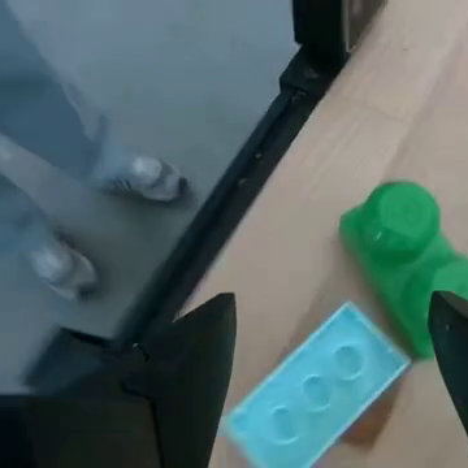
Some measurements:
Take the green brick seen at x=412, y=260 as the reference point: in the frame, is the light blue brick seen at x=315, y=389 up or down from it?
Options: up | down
down

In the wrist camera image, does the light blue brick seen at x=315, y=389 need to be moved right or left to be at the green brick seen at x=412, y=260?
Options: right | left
right

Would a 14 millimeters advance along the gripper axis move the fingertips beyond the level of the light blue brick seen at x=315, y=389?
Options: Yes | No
No

